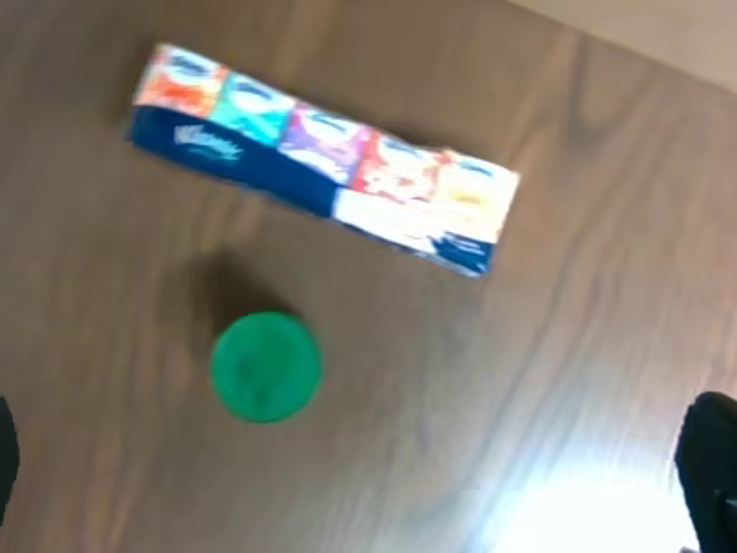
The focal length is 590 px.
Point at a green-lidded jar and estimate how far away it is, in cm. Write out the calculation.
Position in the image: (267, 361)
Edge pixels: (210, 367), (323, 367)
Size in pixels = 323 - 210 = 113 px
True size ≈ 6.7 cm
Distance = focal length × true size / size in pixels = 590 × 6.7 / 113 = 35.0 cm
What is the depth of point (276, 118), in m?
0.399
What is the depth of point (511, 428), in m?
0.431
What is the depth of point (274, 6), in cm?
47.3
